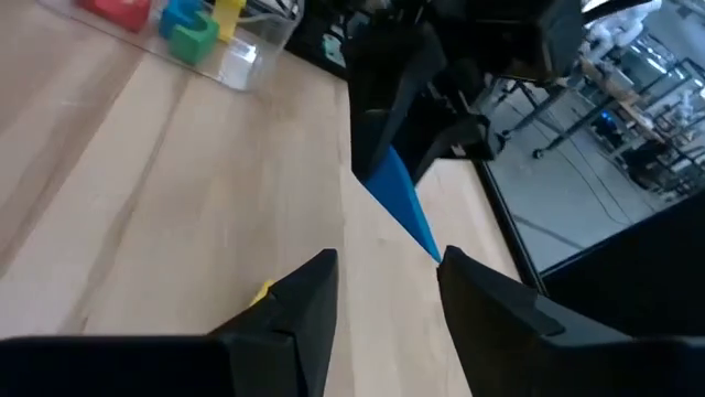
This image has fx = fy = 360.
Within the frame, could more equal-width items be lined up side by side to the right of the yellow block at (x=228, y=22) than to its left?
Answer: yes
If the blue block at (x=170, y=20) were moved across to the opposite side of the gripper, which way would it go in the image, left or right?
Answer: right
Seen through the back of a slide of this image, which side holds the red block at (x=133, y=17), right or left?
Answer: right
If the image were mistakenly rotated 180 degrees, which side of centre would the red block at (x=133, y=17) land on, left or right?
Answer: right
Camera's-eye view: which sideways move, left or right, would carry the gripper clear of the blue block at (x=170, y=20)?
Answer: right
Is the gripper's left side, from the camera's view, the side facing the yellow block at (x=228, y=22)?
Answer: yes
